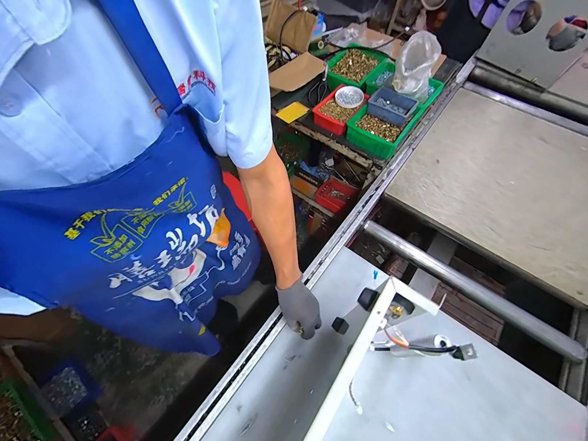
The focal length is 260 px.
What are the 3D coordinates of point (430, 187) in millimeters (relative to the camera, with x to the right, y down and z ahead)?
(433, -104, 814)

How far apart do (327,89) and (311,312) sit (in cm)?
83.3

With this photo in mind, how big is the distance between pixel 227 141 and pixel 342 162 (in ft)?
3.445

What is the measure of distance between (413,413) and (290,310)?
32.3 centimetres

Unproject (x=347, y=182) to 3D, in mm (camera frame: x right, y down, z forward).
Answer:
(253, -179, 1218)

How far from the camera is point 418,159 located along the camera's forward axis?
86.7cm

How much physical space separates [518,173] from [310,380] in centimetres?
90.7

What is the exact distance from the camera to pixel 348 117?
906 millimetres

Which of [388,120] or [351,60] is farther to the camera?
[351,60]

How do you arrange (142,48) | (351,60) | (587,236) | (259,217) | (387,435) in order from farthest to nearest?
(351,60), (587,236), (387,435), (259,217), (142,48)

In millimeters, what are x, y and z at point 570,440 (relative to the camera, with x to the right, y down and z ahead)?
(537, 428, 497)

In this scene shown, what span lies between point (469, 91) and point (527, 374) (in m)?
1.044

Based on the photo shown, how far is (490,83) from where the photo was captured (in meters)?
1.161

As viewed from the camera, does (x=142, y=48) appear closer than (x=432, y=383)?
Yes

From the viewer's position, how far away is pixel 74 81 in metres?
0.161

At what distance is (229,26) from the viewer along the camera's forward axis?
0.228 m

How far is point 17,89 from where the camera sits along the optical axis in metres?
0.146

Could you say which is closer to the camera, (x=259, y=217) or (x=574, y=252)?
(x=259, y=217)

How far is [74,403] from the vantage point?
42.07 inches

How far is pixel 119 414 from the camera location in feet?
3.508

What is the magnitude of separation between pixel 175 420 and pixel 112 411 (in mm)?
261

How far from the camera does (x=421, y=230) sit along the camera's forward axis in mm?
1173

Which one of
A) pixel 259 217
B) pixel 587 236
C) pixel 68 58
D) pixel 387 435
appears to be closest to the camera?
pixel 68 58
